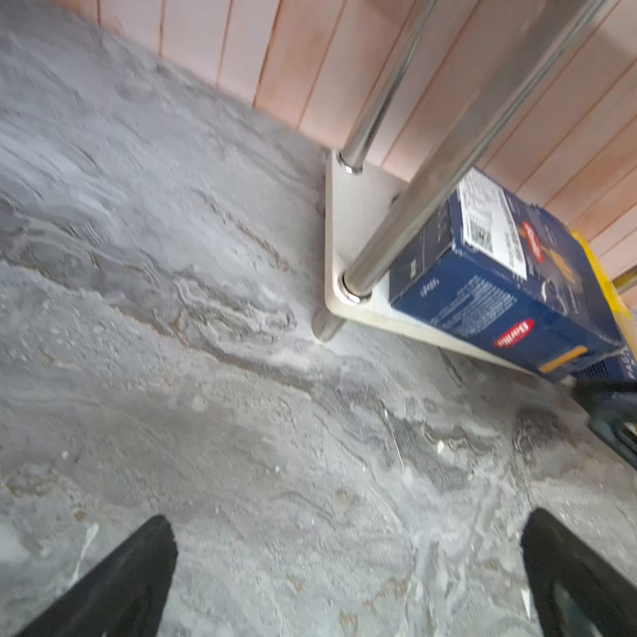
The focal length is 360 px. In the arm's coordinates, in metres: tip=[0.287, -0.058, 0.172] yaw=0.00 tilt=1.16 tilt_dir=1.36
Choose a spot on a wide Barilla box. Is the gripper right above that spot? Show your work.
Wide Barilla box: at (493, 275)
Going straight down, the gripper lands at: (222, 580)
Gap right in the picture ~ 0.131 m
Gap up in the picture ~ 0.166 m
Picture right, in the arm's axes = (cos(yaw), sin(yaw)) = (cos(0.00), sin(0.00)) = (1.000, 0.000)
Picture up, in the arm's axes = (-sin(yaw), cos(yaw)) = (0.000, 1.000)
Move = gap right * picture right + gap up * picture up = 0.131 * (1.000, 0.000) + 0.166 * (0.000, 1.000) = (0.131, 0.166) m
New position = tip + move = (0.287, -0.058) + (0.131, 0.166) = (0.418, 0.108) m
Distance to move = sqrt(0.131**2 + 0.166**2) = 0.211 m
Lined up (within 0.02 m)? 0.211 >= 0.02, so no
